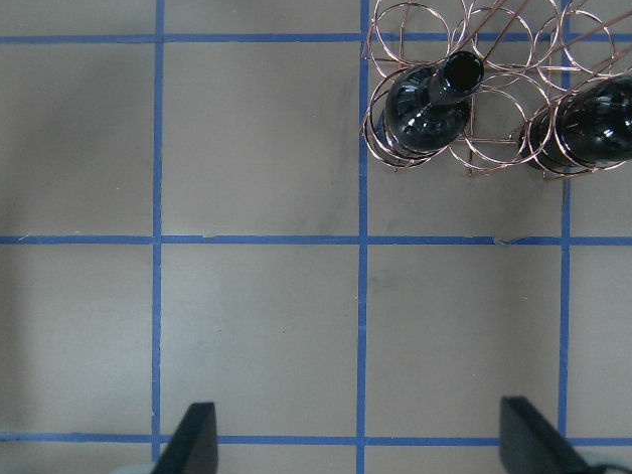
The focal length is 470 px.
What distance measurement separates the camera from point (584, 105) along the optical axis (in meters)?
0.399

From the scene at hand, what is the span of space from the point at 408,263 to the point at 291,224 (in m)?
0.145

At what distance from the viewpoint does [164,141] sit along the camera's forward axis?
1.812 ft

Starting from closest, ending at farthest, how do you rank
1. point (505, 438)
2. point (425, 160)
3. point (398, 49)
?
1. point (505, 438)
2. point (425, 160)
3. point (398, 49)

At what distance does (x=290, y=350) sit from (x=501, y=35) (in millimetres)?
444

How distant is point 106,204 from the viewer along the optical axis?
556 mm

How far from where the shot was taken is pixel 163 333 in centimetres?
55.7

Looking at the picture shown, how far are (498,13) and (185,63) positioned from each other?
373 millimetres

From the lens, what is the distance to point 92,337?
1.834ft

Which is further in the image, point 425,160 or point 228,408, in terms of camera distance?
point 228,408

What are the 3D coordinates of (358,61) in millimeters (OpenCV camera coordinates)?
(50, -206, 545)

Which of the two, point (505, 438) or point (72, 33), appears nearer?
point (505, 438)

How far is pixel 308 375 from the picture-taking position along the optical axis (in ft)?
1.813

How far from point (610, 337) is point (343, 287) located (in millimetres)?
320

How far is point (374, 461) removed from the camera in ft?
1.811

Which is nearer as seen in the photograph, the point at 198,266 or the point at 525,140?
the point at 525,140

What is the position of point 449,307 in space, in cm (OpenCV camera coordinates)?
(15.7, 8.3, 54.6)

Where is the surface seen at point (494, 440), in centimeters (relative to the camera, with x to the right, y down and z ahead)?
(21.2, 24.1, 54.7)

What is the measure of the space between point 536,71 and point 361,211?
0.262 meters

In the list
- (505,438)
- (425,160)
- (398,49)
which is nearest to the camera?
(505,438)

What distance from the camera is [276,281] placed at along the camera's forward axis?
55.2cm

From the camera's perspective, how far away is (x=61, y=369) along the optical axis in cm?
56.1

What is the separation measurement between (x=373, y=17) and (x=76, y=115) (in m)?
0.366
